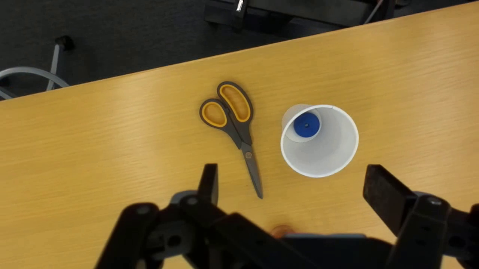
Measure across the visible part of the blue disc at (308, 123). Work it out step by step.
Physical size ≈ 3.9 cm
Edge pixels: (297, 133), (317, 116)
Size in pixels = sqrt((317 - 297)^2 + (133 - 116)^2) = 26 px
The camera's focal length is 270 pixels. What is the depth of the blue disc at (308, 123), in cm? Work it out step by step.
Distance = focal length * physical size / size in pixels = 270 * 3.9 / 26 = 40.5 cm
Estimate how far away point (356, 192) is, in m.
0.452
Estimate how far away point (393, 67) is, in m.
0.397
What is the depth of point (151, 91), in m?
0.419
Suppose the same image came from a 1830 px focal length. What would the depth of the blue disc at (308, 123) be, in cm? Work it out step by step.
Distance = focal length * physical size / size in pixels = 1830 * 3.9 / 26 = 274.5 cm
